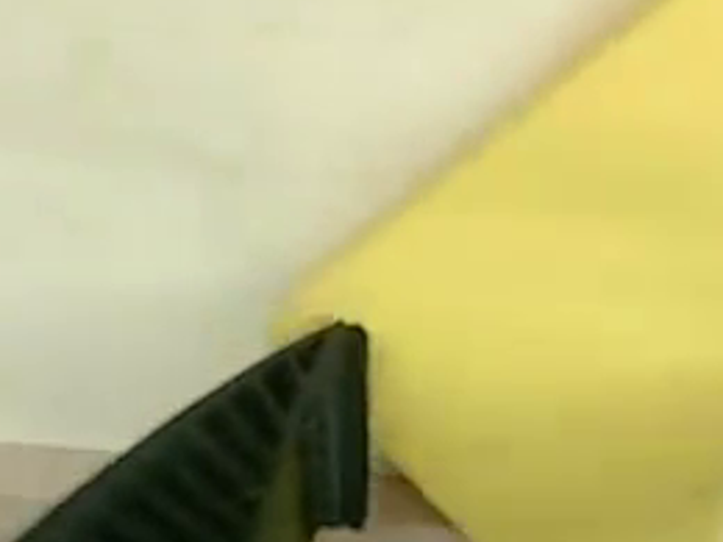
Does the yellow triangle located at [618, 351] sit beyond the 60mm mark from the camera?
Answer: Yes
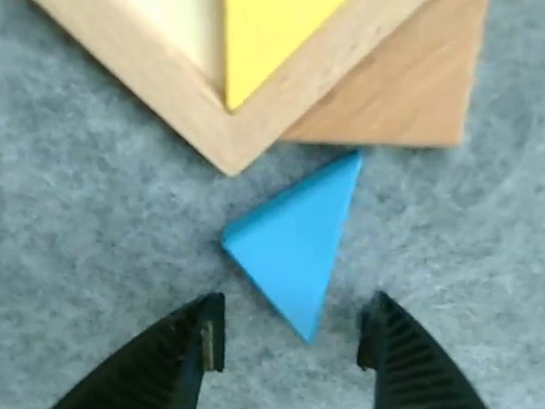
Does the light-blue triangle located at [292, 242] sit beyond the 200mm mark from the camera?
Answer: No
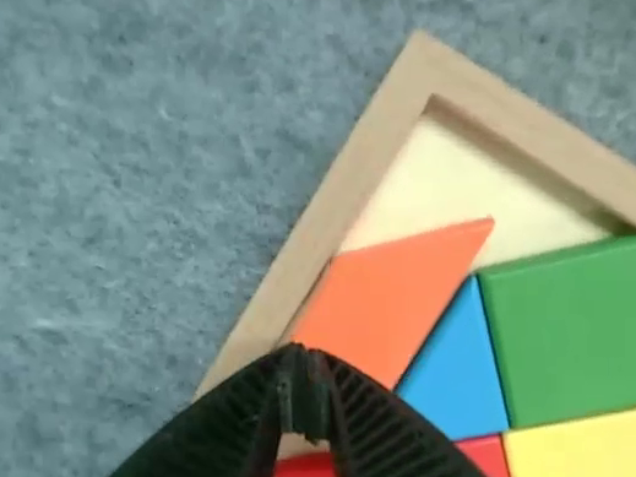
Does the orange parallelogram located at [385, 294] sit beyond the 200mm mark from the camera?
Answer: No
